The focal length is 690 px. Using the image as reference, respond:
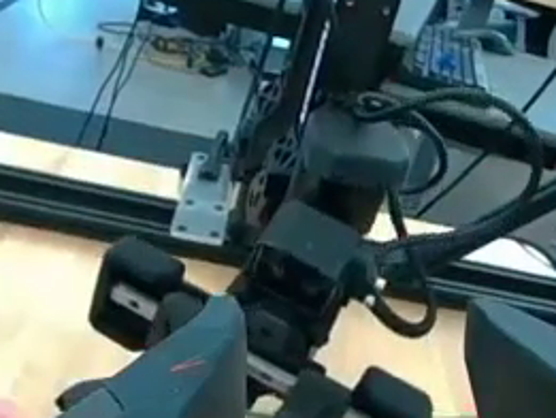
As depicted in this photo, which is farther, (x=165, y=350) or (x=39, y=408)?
(x=39, y=408)

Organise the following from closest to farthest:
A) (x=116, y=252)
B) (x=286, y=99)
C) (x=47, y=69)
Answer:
(x=116, y=252)
(x=286, y=99)
(x=47, y=69)

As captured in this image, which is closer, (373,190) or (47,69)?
(373,190)

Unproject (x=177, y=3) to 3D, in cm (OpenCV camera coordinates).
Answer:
(-17.4, -35.8, 121.4)

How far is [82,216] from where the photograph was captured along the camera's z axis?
2.155ft

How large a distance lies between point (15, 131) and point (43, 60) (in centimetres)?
85.7

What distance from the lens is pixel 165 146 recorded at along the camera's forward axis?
2.833 meters

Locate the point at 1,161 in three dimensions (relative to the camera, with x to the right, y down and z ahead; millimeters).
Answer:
(-292, -50, 736)

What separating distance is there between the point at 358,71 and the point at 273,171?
86 mm

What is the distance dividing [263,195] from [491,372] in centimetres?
37.1

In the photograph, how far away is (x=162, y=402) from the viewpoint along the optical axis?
7.2 cm

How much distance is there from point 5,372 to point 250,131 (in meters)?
0.267

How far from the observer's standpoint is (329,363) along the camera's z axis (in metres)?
0.571

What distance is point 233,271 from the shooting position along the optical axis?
65.8 cm

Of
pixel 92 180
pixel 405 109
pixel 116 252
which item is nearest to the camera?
pixel 116 252

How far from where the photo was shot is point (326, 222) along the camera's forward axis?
347 millimetres

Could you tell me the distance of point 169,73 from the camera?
3.662 metres

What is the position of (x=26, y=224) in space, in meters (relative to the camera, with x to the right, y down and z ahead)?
(-0.234, 0.015, 0.647)

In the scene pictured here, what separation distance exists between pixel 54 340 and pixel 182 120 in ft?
8.768

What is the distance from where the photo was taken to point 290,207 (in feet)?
1.154

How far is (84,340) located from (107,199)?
202 millimetres

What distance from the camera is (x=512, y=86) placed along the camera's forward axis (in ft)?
4.919

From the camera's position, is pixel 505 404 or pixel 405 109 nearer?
pixel 505 404
